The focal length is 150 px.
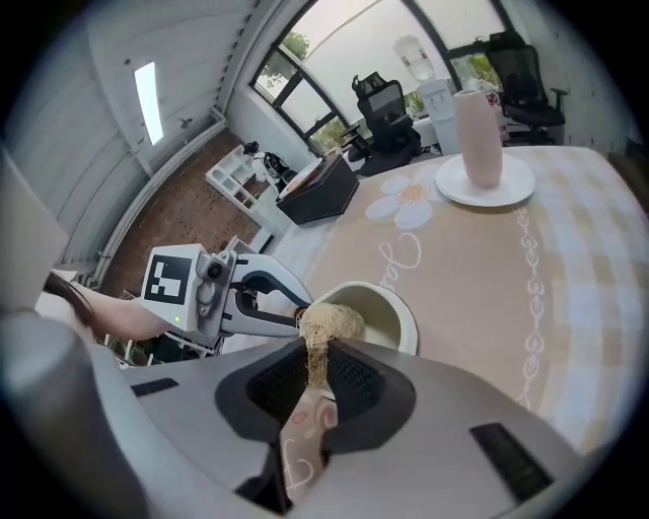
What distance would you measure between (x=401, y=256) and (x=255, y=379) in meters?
0.198

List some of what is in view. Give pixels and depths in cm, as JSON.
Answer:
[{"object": "cup", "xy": [390, 309], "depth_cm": 10.8}]

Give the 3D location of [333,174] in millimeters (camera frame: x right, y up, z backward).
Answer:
(28, 198, -316)

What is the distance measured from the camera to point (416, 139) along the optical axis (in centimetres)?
95.6

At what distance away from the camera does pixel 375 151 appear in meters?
1.379

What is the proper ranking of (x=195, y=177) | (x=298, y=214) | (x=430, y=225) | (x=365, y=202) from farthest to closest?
(x=195, y=177) → (x=298, y=214) → (x=365, y=202) → (x=430, y=225)

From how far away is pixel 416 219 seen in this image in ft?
0.659

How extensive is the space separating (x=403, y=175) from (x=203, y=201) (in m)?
3.343

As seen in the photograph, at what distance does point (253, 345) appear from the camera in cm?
28.6

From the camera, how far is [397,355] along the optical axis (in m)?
0.069

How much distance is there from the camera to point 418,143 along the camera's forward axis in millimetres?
969

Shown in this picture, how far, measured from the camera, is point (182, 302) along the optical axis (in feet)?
0.410

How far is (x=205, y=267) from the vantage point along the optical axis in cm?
13.9

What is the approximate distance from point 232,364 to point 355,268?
0.200 metres

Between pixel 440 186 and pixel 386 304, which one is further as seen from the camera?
pixel 440 186

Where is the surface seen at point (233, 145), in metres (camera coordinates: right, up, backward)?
(-1.846, 2.495, -2.528)

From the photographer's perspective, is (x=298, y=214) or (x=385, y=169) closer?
(x=298, y=214)

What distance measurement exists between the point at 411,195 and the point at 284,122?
3178mm
